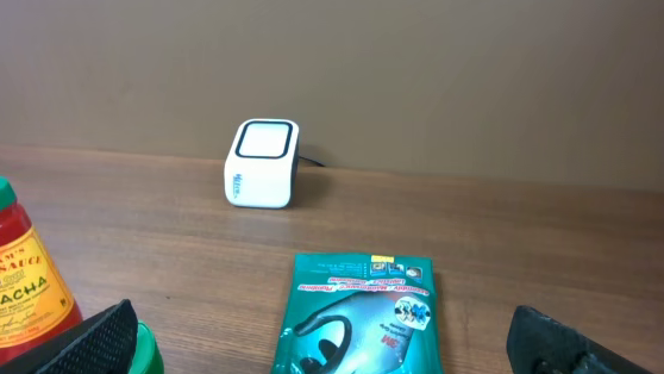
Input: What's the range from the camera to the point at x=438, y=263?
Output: 42.1 cm
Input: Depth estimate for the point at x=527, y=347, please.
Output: 8.7 cm
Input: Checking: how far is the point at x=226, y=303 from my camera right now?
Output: 36.1 cm
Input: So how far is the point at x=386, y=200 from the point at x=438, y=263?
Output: 14.7 cm
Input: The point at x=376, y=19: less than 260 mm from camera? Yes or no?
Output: no
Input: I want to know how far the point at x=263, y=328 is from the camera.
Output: 33.5 cm
